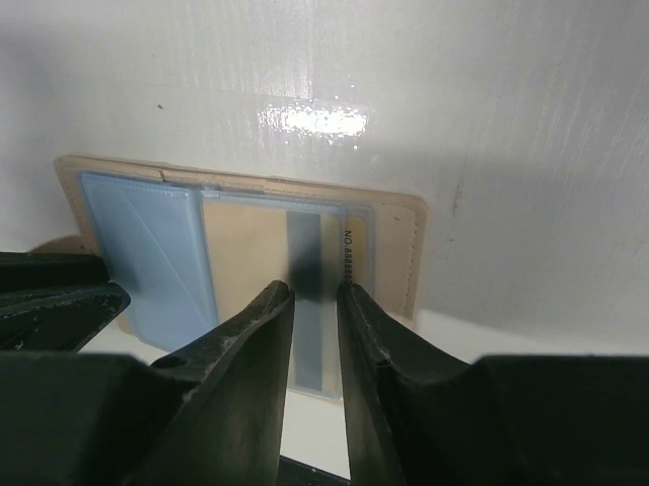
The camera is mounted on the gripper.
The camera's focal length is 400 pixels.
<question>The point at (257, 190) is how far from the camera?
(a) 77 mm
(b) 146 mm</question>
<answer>b</answer>
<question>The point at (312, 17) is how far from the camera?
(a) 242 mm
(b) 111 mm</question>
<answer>b</answer>
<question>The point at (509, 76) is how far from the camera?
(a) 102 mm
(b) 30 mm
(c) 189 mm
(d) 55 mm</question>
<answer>a</answer>
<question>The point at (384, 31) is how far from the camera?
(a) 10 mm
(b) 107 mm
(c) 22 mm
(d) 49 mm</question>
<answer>b</answer>
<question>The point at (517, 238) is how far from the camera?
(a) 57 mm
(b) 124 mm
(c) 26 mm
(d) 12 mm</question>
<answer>b</answer>
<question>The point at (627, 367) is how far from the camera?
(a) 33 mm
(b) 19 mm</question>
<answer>a</answer>
